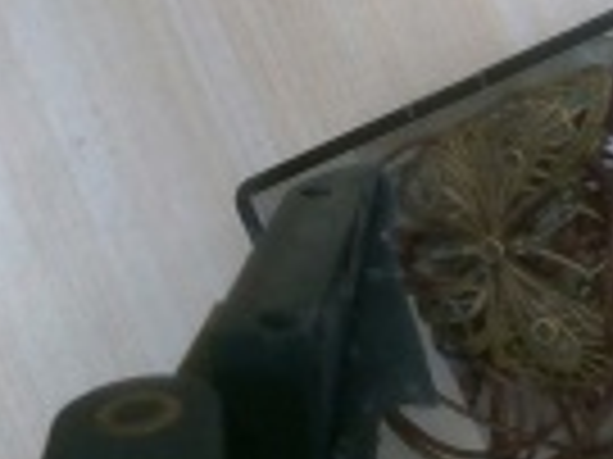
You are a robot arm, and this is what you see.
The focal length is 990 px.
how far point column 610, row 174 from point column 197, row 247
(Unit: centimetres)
7.8 centimetres.
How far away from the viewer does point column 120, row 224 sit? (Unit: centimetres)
18.4 centimetres.
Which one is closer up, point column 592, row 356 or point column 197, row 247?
Point column 592, row 356.
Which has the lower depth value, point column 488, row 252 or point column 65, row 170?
Point column 488, row 252.
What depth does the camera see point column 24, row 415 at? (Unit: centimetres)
19.1 centimetres.
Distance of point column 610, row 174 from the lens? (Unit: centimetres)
13.3 centimetres.
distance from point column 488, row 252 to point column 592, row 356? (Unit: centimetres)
2.2 centimetres.
